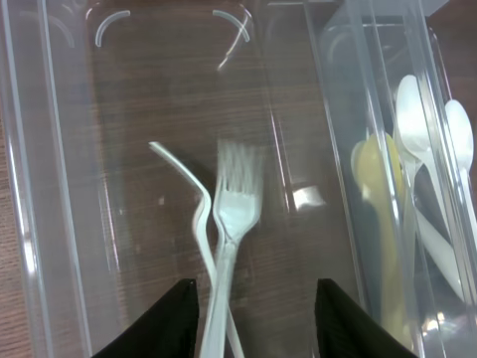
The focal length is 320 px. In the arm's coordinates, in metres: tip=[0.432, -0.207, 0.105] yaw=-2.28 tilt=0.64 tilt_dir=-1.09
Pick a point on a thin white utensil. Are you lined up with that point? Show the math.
Thin white utensil: at (201, 217)
Where the gripper would land if it went straight down: (209, 255)
Gap right in the picture: about -0.006 m
Gap up in the picture: about 0.024 m
Picture right, in the arm's axes = (cos(yaw), sin(yaw)) = (cos(-2.28), sin(-2.28)) = (-0.651, -0.759)
Picture up, in the arm's axes = (-sin(yaw), cos(yaw)) = (0.759, -0.651)
Move = gap right * picture right + gap up * picture up = -0.006 * (-0.651, -0.759) + 0.024 * (0.759, -0.651) = (0.022, -0.011) m
Goal = tip + move = (0.432, -0.207) + (0.022, -0.011) = (0.454, -0.218) m
Length of the move = sqrt(0.022^2 + (-0.011)^2) = 0.025 m
Lined up (within 0.02 m)? 0.025 >= 0.02, so no
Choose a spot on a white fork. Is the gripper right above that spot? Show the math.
White fork: at (240, 160)
Where the gripper would land if it went straight down: (209, 255)
Gap right in the picture: about 0.019 m
Gap up in the picture: about 0.062 m
Picture right, in the arm's axes = (cos(yaw), sin(yaw)) = (cos(-2.28), sin(-2.28)) = (-0.651, -0.759)
Picture up, in the arm's axes = (-sin(yaw), cos(yaw)) = (0.759, -0.651)
Move = gap right * picture right + gap up * picture up = 0.019 * (-0.651, -0.759) + 0.062 * (0.759, -0.651) = (0.035, -0.055) m
Goal = tip + move = (0.432, -0.207) + (0.035, -0.055) = (0.467, -0.262) m
Length of the move = sqrt(0.035^2 + (-0.055)^2) = 0.065 m
Lined up (within 0.02 m)? 0.065 >= 0.02, so no
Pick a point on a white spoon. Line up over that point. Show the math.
White spoon: at (461, 132)
Where the gripper would land if it went straight down: (209, 255)
Gap right in the picture: about 0.191 m
Gap up in the picture: about 0.093 m
Picture right, in the arm's axes = (cos(yaw), sin(yaw)) = (cos(-2.28), sin(-2.28)) = (-0.651, -0.759)
Picture up, in the arm's axes = (-sin(yaw), cos(yaw)) = (0.759, -0.651)
Move = gap right * picture right + gap up * picture up = 0.191 * (-0.651, -0.759) + 0.093 * (0.759, -0.651) = (-0.054, -0.206) m
Goal = tip + move = (0.432, -0.207) + (-0.054, -0.206) = (0.378, -0.413) m
Length of the move = sqrt((-0.054)^2 + (-0.206)^2) = 0.213 m
Lined up before the move (within 0.02 m)? 0.213 >= 0.02, so no
